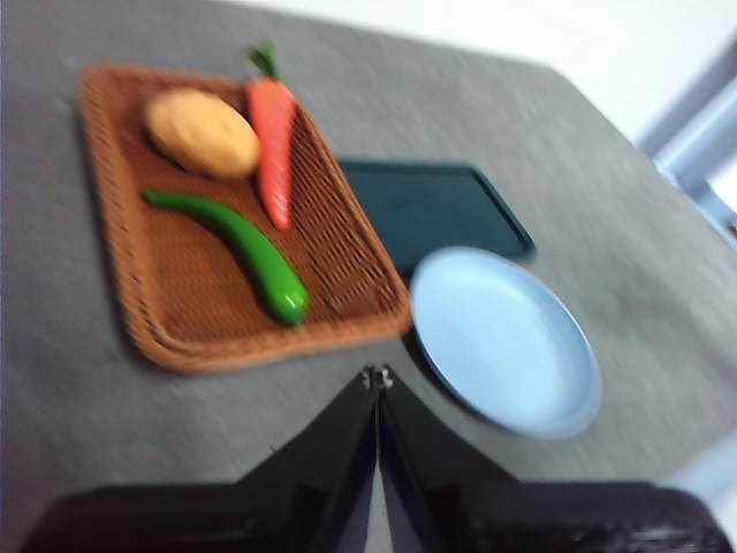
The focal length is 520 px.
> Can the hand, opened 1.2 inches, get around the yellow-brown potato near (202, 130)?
Nope.
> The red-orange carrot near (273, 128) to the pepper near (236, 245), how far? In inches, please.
4.8 inches.
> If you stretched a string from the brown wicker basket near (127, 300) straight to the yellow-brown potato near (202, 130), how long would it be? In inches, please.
7.0 inches.
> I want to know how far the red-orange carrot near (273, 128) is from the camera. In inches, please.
18.2 inches.
